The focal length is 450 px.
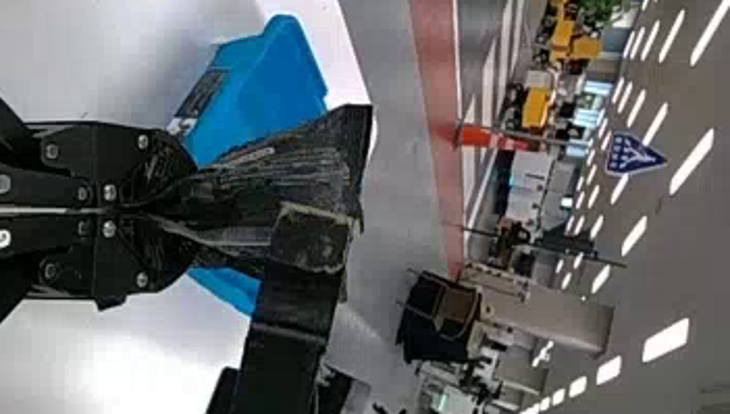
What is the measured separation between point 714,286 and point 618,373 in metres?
2.051

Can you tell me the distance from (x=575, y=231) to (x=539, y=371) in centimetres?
247.5

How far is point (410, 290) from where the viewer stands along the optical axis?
190.72 inches

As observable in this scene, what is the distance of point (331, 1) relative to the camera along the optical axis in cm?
58.8

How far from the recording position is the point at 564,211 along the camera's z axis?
324.14 inches

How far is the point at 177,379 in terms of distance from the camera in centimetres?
47.4

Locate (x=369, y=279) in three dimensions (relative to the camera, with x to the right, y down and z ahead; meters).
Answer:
(0.027, 0.584, 3.609)

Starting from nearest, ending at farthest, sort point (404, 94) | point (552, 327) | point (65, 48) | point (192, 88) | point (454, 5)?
point (65, 48) → point (192, 88) → point (404, 94) → point (454, 5) → point (552, 327)

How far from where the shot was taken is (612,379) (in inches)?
231.38

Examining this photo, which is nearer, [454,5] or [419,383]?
[454,5]

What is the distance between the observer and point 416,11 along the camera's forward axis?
310.5 cm

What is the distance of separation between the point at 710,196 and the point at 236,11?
561.4cm

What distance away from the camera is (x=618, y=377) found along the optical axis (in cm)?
572.0

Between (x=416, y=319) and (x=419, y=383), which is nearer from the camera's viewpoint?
(x=416, y=319)

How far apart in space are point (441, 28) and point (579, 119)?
5972mm

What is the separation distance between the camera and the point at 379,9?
2.552 metres

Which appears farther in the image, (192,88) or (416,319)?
(416,319)

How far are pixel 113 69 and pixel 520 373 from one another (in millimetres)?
8423

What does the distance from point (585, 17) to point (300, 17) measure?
1004.4 cm

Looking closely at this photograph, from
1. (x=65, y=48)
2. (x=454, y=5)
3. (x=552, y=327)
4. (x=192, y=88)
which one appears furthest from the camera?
(x=552, y=327)

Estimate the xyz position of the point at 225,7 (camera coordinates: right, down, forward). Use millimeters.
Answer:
(-132, -188, 416)

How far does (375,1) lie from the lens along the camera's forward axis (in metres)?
2.470

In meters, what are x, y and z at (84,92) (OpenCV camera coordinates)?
(-0.202, -0.082, 0.311)
